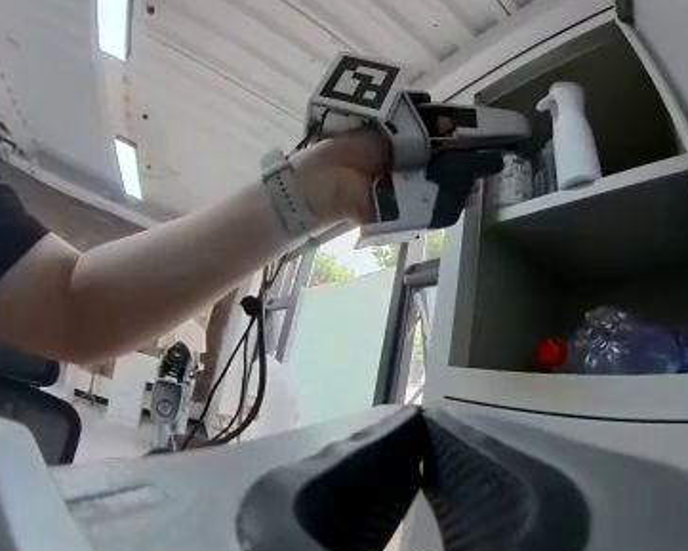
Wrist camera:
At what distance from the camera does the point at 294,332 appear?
278.1cm
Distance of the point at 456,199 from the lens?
27.0cm
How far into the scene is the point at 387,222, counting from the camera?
21.9cm
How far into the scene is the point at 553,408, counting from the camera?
16.5cm
